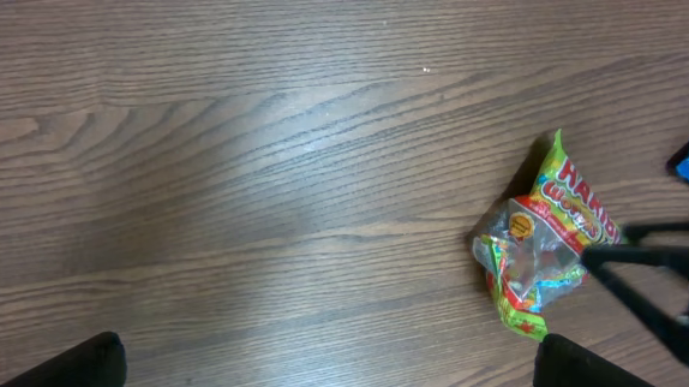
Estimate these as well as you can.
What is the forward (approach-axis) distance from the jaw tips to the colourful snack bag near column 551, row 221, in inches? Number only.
8.8
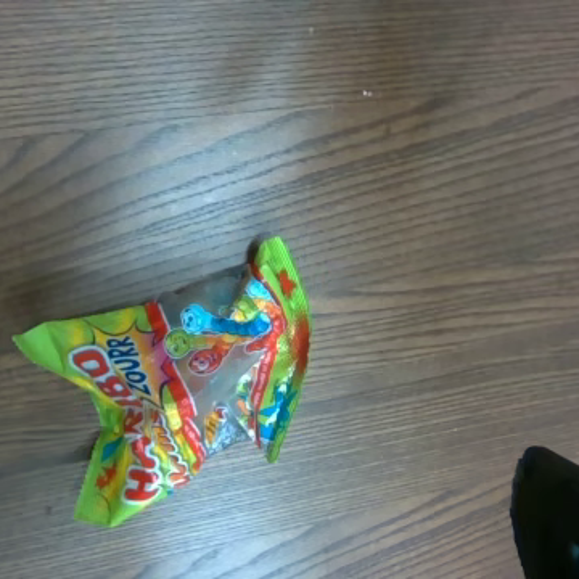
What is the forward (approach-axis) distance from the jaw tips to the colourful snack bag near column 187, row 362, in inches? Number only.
6.7
